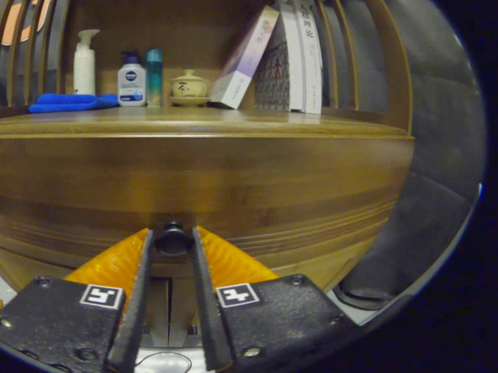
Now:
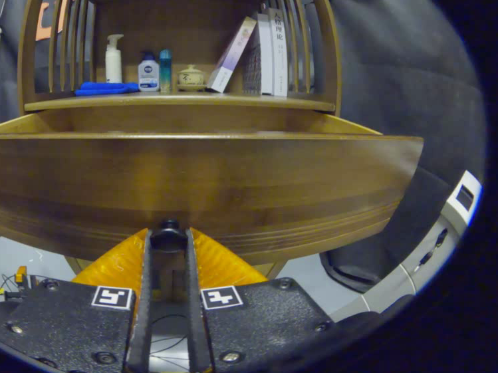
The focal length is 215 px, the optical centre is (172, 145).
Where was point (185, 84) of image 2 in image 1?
[181, 96]
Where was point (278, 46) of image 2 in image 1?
[308, 46]
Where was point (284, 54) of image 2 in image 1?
[317, 57]
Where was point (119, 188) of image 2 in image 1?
moved
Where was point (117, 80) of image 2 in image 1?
[88, 90]
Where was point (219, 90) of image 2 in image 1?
[232, 105]
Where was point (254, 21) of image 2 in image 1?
[276, 12]
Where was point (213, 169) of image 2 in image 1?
moved
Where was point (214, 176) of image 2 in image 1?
moved
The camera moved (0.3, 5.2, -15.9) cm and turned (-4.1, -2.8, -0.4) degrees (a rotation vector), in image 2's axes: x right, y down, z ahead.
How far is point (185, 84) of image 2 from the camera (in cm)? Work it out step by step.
Same point in image 1: (181, 96)
Lens distortion: too large to triangulate
Estimated depth ≈ 54.8 cm
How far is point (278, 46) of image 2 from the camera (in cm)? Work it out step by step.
Same point in image 1: (308, 46)
Lens distortion: too large to triangulate
Estimated depth ≈ 41.3 cm
